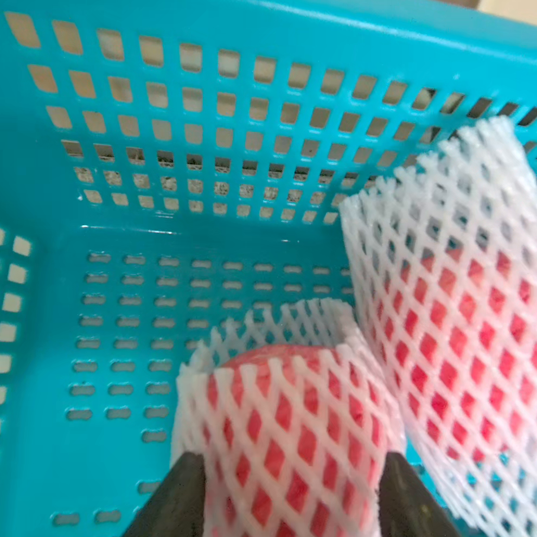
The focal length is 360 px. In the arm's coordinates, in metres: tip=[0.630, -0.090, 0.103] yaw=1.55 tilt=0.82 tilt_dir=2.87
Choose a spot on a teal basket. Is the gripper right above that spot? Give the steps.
Teal basket: at (94, 125)
Going straight down, the gripper lands at: (293, 468)
Offset right in the image ≈ -0.065 m
Offset up in the image ≈ 0.099 m
Image right, in the arm's axes = (cos(yaw), sin(yaw)) = (cos(1.55), sin(1.55)) = (0.021, 1.000)
Image up, in the arm's axes = (-sin(yaw), cos(yaw)) = (-1.000, 0.021)
Move = offset right · image right + offset up · image up = -0.065 · (0.021, 1.000) + 0.099 · (-1.000, 0.021) = (-0.100, -0.063) m
Target = tip + move = (0.630, -0.090) + (-0.100, -0.063) = (0.530, -0.153) m
Length of the move = √((-0.100)² + (-0.063)²) = 0.118 m
Lined up (within 0.02 m)? 0.118 ≥ 0.02, so no
